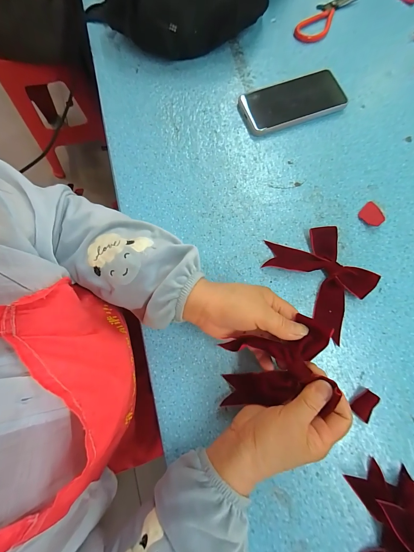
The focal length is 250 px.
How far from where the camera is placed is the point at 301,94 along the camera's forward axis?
39.8cm

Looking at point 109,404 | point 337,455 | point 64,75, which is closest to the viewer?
point 109,404

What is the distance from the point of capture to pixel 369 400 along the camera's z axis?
0.307 m

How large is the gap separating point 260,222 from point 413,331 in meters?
0.246

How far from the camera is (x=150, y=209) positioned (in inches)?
14.44

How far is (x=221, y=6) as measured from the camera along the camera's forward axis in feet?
1.233

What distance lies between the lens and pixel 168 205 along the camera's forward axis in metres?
0.369

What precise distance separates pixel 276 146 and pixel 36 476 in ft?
1.543

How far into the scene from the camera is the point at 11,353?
186mm

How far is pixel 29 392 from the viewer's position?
0.626 ft

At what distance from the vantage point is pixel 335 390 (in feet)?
0.774

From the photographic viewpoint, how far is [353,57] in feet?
1.415

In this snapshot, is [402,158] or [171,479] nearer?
[171,479]

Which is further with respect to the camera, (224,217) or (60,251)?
(224,217)

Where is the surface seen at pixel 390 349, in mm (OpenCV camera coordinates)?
(238, 94, 327)

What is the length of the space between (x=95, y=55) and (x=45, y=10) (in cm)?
41.2

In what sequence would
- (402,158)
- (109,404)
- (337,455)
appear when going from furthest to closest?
(402,158), (337,455), (109,404)

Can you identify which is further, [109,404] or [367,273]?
[367,273]

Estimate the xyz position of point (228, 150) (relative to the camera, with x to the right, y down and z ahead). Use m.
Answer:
(0.033, -0.196, 0.391)

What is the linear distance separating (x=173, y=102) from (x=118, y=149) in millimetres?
122

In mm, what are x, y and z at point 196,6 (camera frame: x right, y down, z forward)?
(-16, -401, 373)

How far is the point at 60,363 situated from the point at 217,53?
0.527m

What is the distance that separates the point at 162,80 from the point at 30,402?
485 mm
